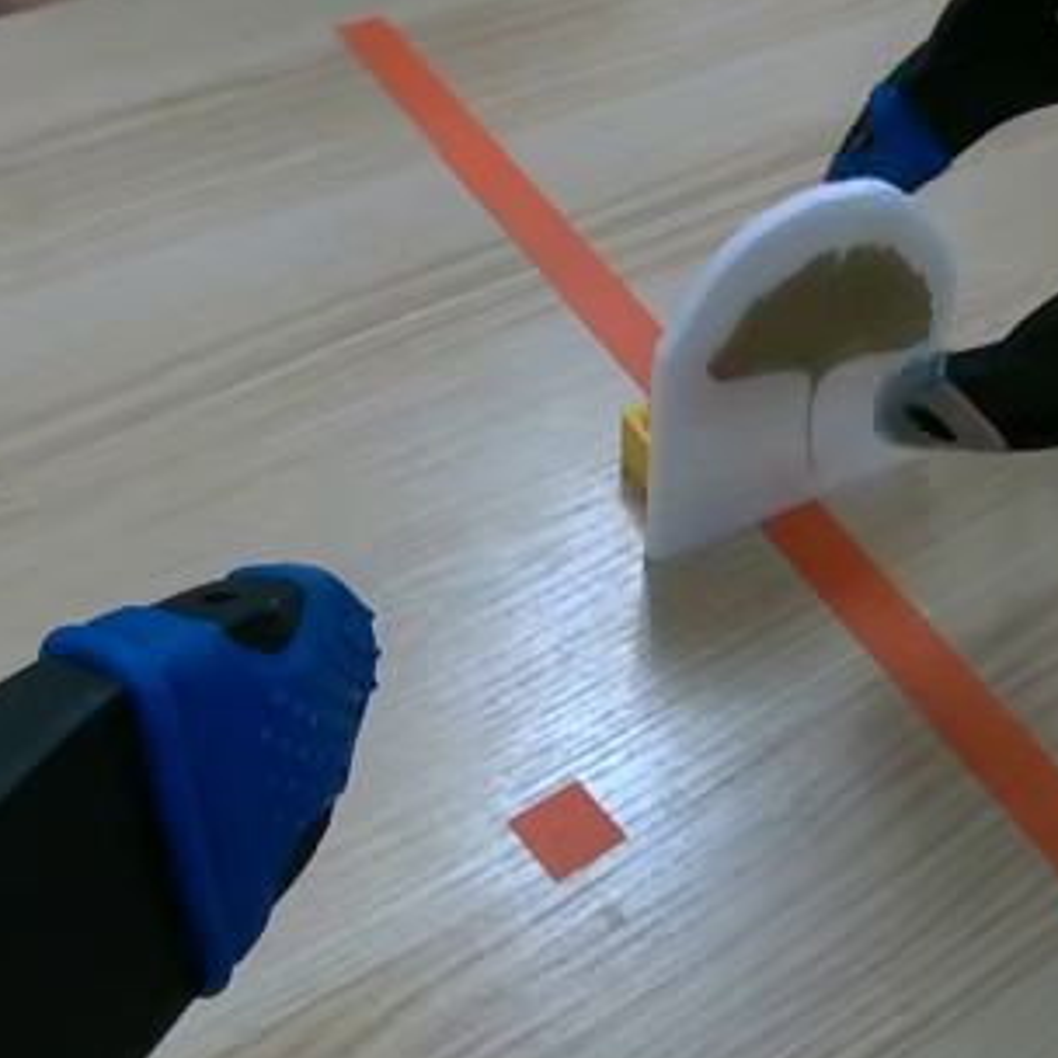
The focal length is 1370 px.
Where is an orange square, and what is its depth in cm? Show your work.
Position in the image: (569, 830)
Opposite edges: (534, 854), (601, 804)
Size in pixels = √((601 - 534)² + (854 - 804)²) = 84 px
Actual size ≈ 2.0 cm
Distance from the camera = focal length · actual size / size in pixels = 1370 · 2.0 / 84 = 32.6 cm
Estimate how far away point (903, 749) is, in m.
0.343
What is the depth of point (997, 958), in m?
0.312
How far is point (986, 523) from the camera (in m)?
0.390
